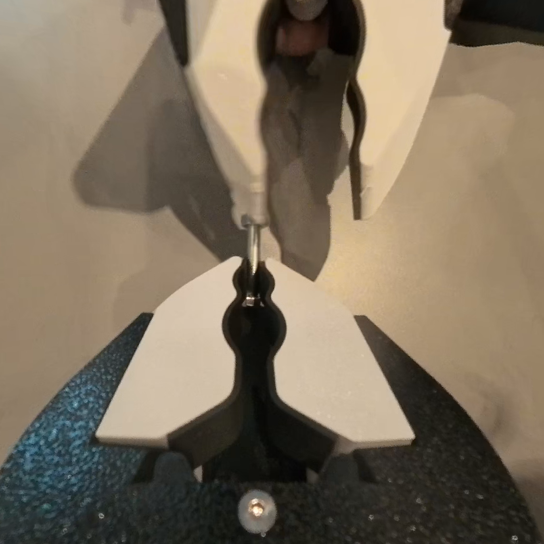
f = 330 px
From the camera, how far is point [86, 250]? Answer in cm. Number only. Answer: 14
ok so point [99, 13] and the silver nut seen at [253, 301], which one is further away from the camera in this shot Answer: point [99, 13]
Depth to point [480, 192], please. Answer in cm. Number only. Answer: 17
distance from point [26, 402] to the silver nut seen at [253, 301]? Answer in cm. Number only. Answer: 10
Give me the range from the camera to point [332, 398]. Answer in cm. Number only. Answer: 7
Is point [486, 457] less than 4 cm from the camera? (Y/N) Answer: N
